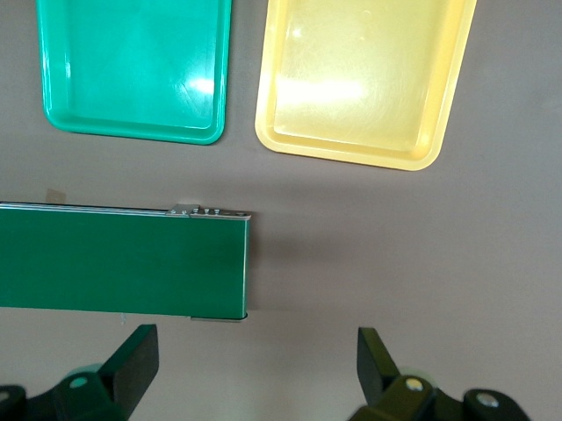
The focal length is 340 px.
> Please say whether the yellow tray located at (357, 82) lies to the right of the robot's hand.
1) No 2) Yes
2
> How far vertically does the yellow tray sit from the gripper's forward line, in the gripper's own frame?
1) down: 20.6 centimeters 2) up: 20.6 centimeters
2
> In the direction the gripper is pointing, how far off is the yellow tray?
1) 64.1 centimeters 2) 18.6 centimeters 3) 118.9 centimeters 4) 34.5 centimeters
4
